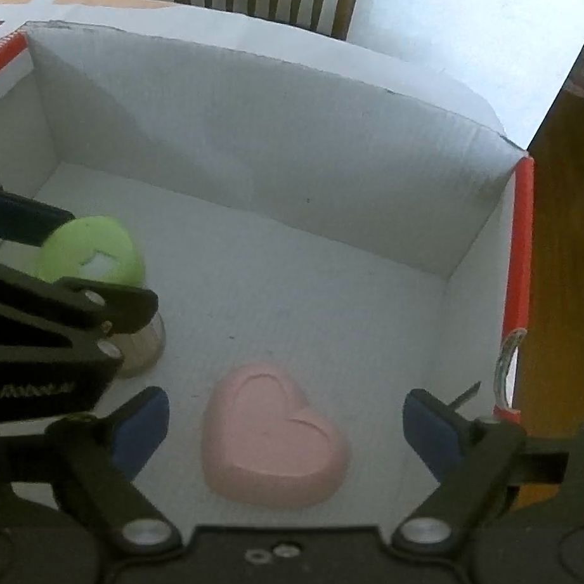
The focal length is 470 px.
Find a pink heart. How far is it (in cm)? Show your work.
Position in the image: (275, 439)
Endpoints: (202, 425), (349, 447)
Size in the image = √((349 - 202)² + (447 - 425)²) = 149 px
Real size ≈ 6.8 cm
Depth = focal length × real size / size in the image = 470 × 6.8 / 149 = 21.4 cm
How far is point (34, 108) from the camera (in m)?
0.248
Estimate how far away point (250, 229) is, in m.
0.280
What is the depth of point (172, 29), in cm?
39.4
